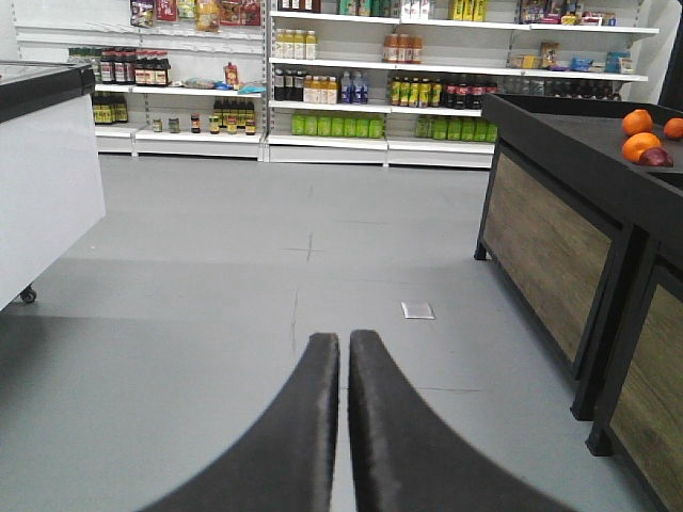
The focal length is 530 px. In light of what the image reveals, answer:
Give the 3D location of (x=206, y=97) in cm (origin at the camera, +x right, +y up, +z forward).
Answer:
(-102.2, 109.7, 410.9)

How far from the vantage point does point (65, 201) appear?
5.299 ft

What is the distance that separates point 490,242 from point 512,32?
240.1 cm

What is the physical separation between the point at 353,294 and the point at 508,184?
0.769 m

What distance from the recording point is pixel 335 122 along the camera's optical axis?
4067mm

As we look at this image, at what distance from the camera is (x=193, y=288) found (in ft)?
7.028

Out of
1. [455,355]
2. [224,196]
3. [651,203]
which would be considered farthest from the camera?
[224,196]

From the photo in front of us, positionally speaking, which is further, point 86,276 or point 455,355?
point 86,276

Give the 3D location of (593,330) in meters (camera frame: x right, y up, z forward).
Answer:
(0.688, -0.246, 1.438)

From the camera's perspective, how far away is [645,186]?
114.5 centimetres

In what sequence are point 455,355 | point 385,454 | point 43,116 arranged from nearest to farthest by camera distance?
point 385,454 < point 43,116 < point 455,355

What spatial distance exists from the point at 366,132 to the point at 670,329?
3.212m

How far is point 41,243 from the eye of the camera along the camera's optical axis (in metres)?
1.483

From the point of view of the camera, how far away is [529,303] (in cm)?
188.8

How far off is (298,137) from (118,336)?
8.353 ft

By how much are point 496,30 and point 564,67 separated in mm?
574

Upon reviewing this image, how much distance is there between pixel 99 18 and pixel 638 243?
4.037 m

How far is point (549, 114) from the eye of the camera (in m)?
2.305

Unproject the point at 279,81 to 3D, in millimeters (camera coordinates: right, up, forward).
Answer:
(-442, 1167, 3924)

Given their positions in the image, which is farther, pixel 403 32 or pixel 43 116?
pixel 403 32

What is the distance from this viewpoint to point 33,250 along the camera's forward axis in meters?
1.446

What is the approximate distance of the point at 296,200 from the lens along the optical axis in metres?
3.219
